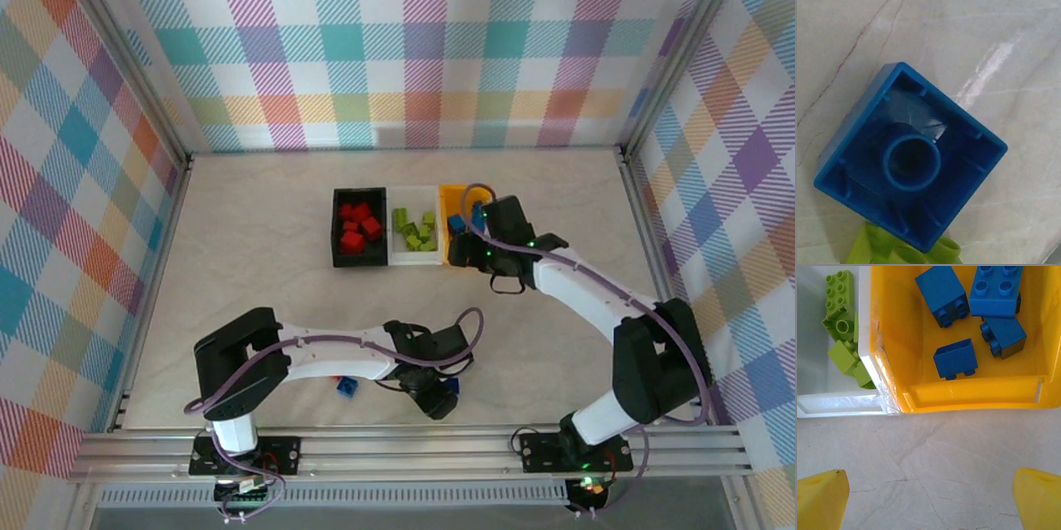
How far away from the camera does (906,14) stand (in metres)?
0.089

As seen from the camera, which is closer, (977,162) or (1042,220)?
(977,162)

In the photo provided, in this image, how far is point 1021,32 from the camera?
0.099m

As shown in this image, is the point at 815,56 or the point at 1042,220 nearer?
the point at 815,56

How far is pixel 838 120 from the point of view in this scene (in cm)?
8.9

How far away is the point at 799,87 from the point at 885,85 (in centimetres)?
2.9

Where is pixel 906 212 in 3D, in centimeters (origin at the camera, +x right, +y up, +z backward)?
(-0.6, -2.1, -8.7)

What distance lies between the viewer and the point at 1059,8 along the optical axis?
3.99 inches

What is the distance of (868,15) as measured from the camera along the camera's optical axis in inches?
3.40

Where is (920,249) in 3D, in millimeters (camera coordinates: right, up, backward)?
(-2, -29, -79)

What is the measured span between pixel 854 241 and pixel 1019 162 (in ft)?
0.184

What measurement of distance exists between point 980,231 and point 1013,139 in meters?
0.031

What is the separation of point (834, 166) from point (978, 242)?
5.8 centimetres

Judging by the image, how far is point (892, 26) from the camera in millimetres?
89

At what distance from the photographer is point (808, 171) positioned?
0.290 feet

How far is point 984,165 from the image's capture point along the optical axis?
0.081m

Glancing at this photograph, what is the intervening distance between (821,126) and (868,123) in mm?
16

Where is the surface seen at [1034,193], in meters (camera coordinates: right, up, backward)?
(0.034, -0.020, -0.111)

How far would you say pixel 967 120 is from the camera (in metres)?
0.077

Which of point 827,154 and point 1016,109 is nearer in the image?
point 827,154
